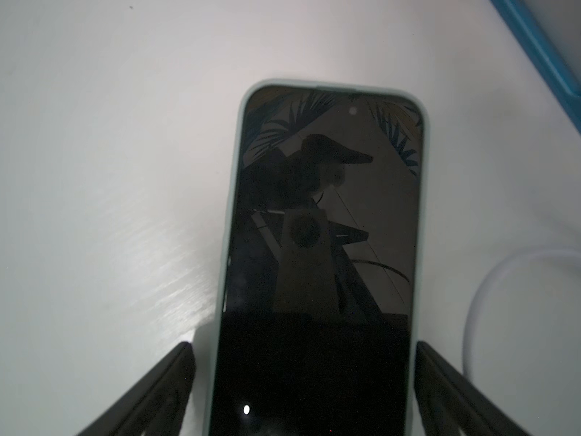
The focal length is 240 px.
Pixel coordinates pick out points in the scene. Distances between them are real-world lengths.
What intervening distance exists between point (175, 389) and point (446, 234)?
116mm

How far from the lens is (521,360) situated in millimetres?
95

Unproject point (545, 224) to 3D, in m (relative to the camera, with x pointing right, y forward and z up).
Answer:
(0.108, 0.098, -0.003)

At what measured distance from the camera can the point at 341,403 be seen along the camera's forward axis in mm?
90

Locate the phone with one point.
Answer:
(320, 227)

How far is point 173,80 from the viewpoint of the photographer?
0.361ft

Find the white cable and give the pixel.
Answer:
[550,251]

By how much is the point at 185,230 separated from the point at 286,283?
48 mm

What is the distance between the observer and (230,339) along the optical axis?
3.64 inches

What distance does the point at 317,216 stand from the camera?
0.311 feet

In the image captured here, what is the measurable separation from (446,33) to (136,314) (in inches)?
6.89

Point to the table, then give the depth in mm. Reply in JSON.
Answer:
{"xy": [71, 151], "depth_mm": 110}

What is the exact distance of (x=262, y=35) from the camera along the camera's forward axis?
0.110m

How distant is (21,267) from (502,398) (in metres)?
0.202

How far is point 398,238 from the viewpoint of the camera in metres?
0.093

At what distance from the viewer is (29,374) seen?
0.339ft

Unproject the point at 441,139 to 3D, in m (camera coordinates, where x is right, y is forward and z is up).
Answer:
(0.066, 0.103, 0.032)
